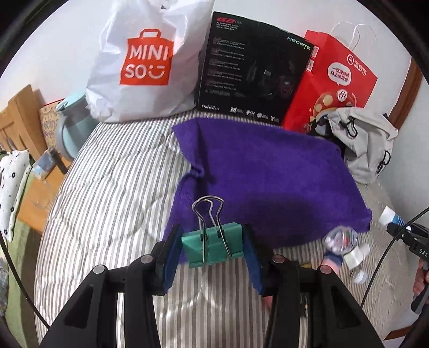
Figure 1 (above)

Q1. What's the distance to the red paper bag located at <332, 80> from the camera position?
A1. 22.9 cm

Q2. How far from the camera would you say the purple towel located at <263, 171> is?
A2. 26.2 cm

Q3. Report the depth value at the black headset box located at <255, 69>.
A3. 26.2 cm

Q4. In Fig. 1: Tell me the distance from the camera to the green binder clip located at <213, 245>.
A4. 10.6 cm

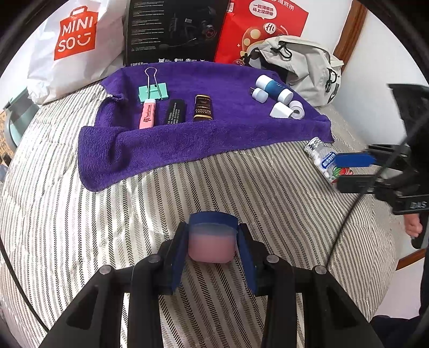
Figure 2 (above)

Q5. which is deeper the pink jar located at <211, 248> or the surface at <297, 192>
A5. the surface at <297, 192>

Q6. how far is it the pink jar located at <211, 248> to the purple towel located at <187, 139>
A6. 9.6 cm

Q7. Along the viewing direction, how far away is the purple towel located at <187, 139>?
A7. 14.6 cm

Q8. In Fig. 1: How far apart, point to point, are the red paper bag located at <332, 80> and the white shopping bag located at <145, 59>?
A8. 37.4 cm

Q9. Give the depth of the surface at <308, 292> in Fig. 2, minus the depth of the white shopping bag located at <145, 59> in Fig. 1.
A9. -12.8 cm

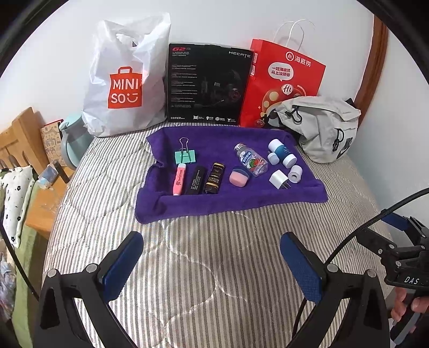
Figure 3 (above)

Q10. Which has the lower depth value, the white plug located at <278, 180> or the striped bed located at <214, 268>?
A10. the striped bed

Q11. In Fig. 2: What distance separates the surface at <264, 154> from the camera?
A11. 19.2 cm

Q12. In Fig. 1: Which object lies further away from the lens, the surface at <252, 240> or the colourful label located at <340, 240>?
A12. the colourful label located at <340, 240>

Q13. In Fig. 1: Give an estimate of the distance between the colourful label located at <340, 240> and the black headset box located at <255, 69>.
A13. 33.5 cm

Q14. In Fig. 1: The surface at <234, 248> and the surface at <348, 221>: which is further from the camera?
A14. the surface at <348, 221>

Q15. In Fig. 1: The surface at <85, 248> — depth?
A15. 15.2 cm

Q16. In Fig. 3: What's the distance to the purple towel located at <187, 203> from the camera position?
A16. 25.5 cm

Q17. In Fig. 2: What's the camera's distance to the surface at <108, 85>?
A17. 17.6 cm

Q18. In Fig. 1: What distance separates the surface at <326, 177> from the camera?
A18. 28.7 cm

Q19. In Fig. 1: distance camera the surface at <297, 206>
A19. 23.2 cm

